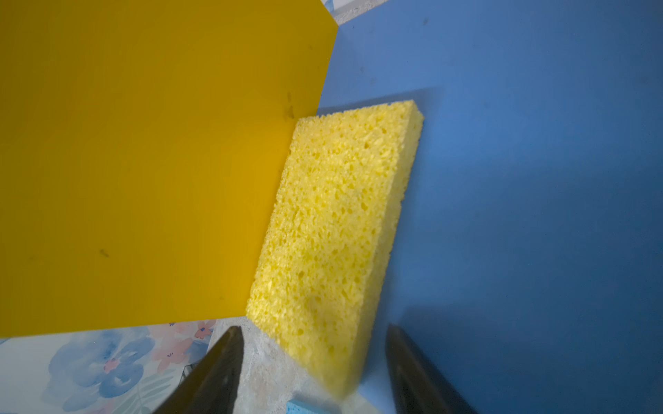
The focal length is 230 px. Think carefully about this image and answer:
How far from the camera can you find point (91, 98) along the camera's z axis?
3.41 inches

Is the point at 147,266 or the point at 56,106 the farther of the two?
the point at 147,266

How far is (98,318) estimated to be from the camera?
0.10 m

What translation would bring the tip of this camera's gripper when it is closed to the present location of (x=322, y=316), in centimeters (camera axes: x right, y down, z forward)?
(0.5, -0.4, 1.1)

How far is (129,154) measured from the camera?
3.79 inches

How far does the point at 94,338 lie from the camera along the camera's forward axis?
1.224ft

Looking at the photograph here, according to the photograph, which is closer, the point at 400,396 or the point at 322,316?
the point at 400,396

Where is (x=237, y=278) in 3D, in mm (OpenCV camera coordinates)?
(-45, 39, 138)

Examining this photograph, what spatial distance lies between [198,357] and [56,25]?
596 mm

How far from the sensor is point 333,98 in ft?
0.52

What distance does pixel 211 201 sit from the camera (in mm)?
122

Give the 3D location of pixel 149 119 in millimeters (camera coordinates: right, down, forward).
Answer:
(-70, -35, 100)

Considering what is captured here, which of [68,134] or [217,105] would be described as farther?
[217,105]

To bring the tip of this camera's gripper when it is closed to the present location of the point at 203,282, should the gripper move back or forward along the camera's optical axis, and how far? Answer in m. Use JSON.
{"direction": "forward", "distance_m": 0.030}

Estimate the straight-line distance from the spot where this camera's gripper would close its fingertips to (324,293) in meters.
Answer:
0.02

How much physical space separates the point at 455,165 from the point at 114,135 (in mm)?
137

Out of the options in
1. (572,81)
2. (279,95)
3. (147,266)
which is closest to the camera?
(572,81)

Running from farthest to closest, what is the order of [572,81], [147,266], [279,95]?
[279,95] > [147,266] > [572,81]

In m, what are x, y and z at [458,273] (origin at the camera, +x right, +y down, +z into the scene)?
(0.053, 0.023, 0.085)

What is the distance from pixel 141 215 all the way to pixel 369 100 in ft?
0.42

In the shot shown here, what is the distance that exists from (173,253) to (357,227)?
88 millimetres

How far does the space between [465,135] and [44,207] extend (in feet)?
0.52

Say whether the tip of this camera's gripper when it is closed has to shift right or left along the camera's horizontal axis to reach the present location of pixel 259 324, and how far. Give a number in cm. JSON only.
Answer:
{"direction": "left", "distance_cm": 3.0}

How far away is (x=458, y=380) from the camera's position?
7.8 centimetres

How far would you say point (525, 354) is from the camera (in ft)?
0.23

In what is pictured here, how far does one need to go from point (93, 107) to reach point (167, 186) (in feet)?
0.12

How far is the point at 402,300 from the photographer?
0.318 feet
